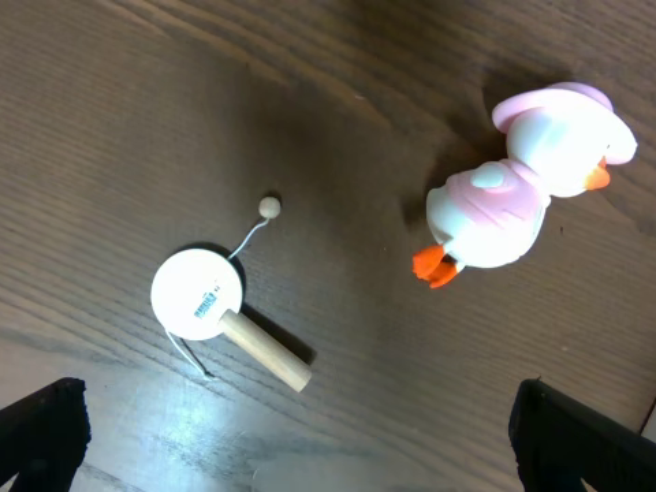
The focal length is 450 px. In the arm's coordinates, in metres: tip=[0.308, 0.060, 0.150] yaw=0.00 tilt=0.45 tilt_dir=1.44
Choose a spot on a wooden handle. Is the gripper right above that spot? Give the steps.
Wooden handle: at (245, 334)
Going straight down, the gripper lands at: (273, 303)
Offset right in the image ≈ -0.016 m
Offset up in the image ≈ -0.015 m
Image right, in the arm's axes = (cos(yaw), sin(yaw)) = (cos(0.00), sin(0.00)) = (1.000, 0.000)
Image up, in the arm's axes = (-sin(yaw), cos(yaw)) = (0.000, 1.000)
Move = offset right · image right + offset up · image up = -0.016 · (1.000, 0.000) + (-0.015) · (0.000, 1.000) = (-0.016, -0.015) m
Target = tip + move = (0.308, 0.060) + (-0.016, -0.015) = (0.292, 0.045) m
Length of the move = √((-0.016)² + (-0.015)²) = 0.022 m
Lined up (within 0.02 m)? 0.022 ≥ 0.02, so no
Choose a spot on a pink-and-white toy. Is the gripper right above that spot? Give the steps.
Pink-and-white toy: at (558, 122)
Going straight down, the gripper lands at: (273, 303)
Offset right in the image ≈ 0.133 m
Offset up in the image ≈ 0.093 m
Image right, in the arm's axes = (cos(yaw), sin(yaw)) = (cos(0.00), sin(0.00)) = (1.000, 0.000)
Image up, in the arm's axes = (-sin(yaw), cos(yaw)) = (0.000, 1.000)
Move = offset right · image right + offset up · image up = 0.133 · (1.000, 0.000) + 0.093 · (0.000, 1.000) = (0.133, 0.093) m
Target = tip + move = (0.308, 0.060) + (0.133, 0.093) = (0.441, 0.153) m
Length of the move = √(0.133² + 0.093²) = 0.162 m
Lined up (within 0.02 m)? 0.162 ≥ 0.02, so no
